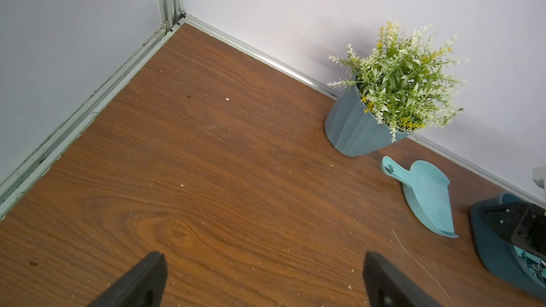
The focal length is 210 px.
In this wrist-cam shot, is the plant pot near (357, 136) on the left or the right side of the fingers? right
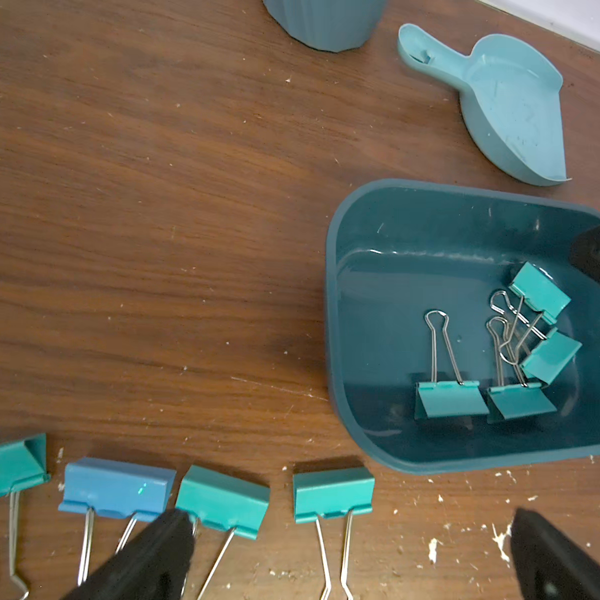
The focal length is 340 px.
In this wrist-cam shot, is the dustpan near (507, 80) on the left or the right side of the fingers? right
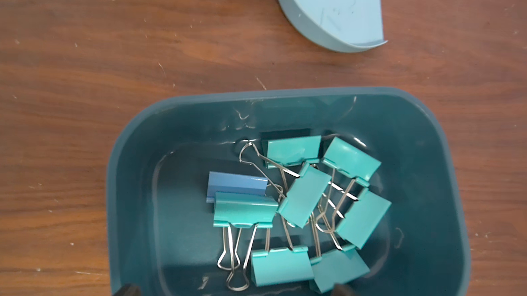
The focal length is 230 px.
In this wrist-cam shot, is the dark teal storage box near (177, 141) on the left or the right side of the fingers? left
